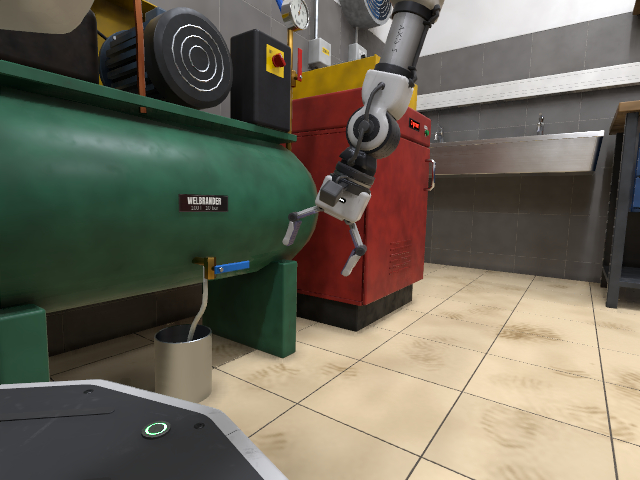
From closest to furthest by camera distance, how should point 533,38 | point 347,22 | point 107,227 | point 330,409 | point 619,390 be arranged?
point 107,227 < point 330,409 < point 619,390 < point 347,22 < point 533,38

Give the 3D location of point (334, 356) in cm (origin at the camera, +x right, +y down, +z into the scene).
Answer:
(4.1, 33.3, 104.1)

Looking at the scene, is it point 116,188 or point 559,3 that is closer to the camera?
point 116,188

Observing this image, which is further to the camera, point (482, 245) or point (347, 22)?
point (482, 245)

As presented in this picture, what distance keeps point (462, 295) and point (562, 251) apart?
938 millimetres

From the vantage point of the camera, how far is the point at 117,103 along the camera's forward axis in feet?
2.20

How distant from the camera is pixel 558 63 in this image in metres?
2.18

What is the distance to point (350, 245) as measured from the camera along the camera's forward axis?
3.947 feet

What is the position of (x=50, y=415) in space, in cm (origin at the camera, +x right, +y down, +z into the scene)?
(-22.7, 14.8, 30.6)

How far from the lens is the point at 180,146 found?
728 millimetres

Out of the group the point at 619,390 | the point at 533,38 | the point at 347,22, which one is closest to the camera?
the point at 619,390

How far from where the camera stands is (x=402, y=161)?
1339mm

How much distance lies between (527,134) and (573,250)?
768 mm

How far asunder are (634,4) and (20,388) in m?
2.93

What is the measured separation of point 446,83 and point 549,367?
2.14 metres

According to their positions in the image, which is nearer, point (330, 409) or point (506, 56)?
point (330, 409)

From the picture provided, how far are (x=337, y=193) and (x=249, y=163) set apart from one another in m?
0.46

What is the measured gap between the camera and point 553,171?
1.91 meters

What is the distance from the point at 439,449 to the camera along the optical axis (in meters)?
0.66

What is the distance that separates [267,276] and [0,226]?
62.1cm

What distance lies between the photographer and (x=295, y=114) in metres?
1.29

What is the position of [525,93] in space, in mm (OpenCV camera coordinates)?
(1263, -900, 2239)

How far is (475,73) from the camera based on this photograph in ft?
8.02
